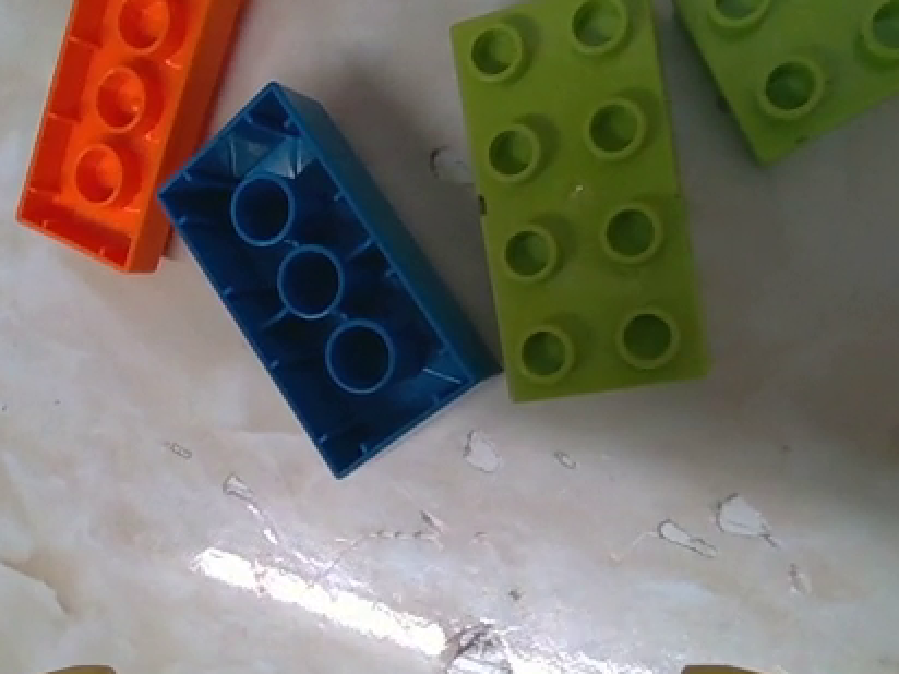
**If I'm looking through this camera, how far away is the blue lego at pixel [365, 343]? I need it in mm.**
approximately 156 mm

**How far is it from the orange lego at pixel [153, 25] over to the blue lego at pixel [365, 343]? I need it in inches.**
approximately 3 in

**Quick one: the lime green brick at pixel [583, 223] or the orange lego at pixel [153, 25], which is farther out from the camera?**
the orange lego

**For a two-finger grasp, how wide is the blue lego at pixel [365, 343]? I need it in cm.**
approximately 3 cm

